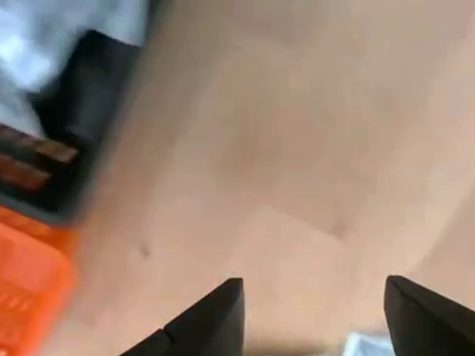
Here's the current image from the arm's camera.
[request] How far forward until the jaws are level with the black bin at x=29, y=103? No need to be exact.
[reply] roughly 5 cm
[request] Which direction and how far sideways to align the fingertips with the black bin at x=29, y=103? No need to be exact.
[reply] left: 10 cm
